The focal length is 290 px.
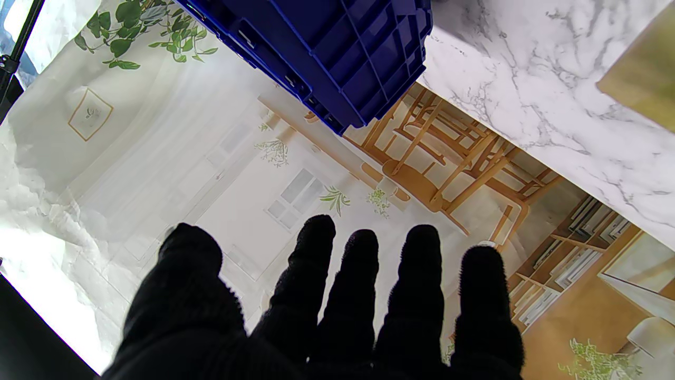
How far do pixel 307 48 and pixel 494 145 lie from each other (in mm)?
651

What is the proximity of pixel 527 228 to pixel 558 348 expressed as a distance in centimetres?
27.7

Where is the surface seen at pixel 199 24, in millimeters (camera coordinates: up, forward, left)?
(455, 735, 340)

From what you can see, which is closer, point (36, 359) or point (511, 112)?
point (511, 112)

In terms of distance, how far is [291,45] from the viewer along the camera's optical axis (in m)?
0.162

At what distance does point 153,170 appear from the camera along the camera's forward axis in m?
0.775

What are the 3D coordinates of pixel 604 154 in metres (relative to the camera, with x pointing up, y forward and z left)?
(0.046, 0.276, -0.265)

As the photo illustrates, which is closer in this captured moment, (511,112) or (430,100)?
(511,112)

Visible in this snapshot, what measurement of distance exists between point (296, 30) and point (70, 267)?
953mm

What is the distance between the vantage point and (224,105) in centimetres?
79.6

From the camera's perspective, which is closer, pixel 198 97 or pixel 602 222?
pixel 602 222

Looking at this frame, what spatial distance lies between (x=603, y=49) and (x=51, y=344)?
144.5 centimetres

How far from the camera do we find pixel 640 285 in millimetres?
605

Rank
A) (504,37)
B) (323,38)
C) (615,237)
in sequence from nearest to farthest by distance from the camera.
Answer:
1. (323,38)
2. (504,37)
3. (615,237)

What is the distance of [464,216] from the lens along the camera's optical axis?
70.2cm

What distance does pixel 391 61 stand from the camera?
0.232 metres

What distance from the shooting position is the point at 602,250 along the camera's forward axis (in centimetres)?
62.2

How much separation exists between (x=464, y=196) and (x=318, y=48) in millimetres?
630

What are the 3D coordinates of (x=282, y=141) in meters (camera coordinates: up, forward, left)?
(0.162, 0.769, 0.131)

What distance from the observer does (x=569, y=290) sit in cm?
63.8

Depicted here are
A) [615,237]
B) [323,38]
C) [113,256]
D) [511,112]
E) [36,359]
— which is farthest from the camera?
[36,359]

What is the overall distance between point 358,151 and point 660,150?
0.568m

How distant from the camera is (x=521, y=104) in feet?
0.994
